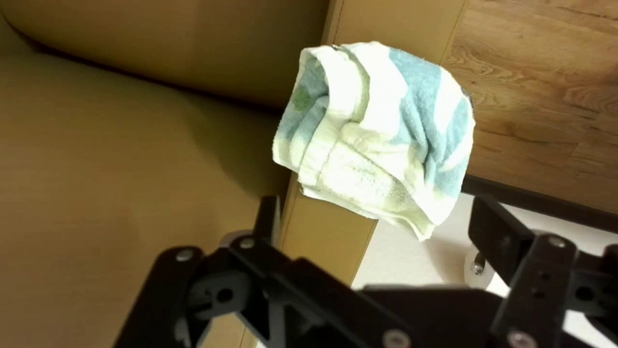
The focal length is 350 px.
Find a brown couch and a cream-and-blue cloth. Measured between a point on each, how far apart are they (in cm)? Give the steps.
Brown couch: at (147, 83), depth ≈ 62.8 cm
Cream-and-blue cloth: at (374, 136), depth ≈ 28.4 cm
Gap in the image plane ≈ 36.6 cm
Depth gap = 62.8 − 28.4 = 34.4 cm
Distance = √(gap in the image plane² + depth gap²) = √(36.6² + 34.4²) = 50.2 cm
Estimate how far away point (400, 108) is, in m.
0.273
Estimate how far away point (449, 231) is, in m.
0.851
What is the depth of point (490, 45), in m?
0.913
